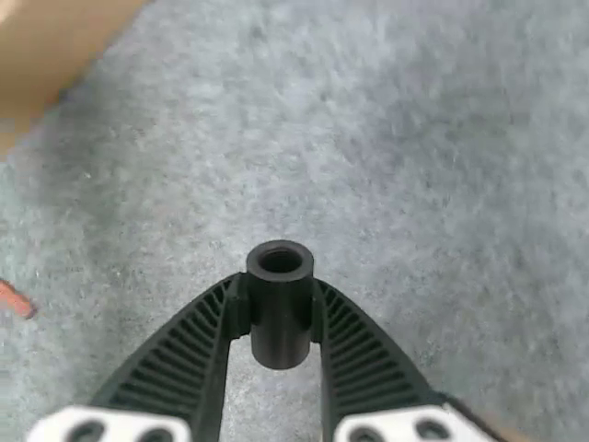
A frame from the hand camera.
**Question:** Which of the two, the spot at (345,134) or the sleeve near (278,308), is further from the camera? Tell me briefly.
**Answer:** That would be the spot at (345,134).

**Question:** Is the spot at (463,302) less than 400 millimetres from the camera? Return a boolean.
**Answer:** true

**Question:** Find the real distance, not the image one, between the spot at (282,168) and the sleeve near (278,308). Tell me briefly.
**Answer:** Roughly 155 millimetres.

**Question:** Would the spot at (118,270) be farther from the viewpoint than the spot at (435,181)? Return a boolean.
**Answer:** true

**Question:** Give an estimate of the distance between the spot at (154,104) and the spot at (118,270). Tell me briefly.
**Answer:** approx 115 millimetres

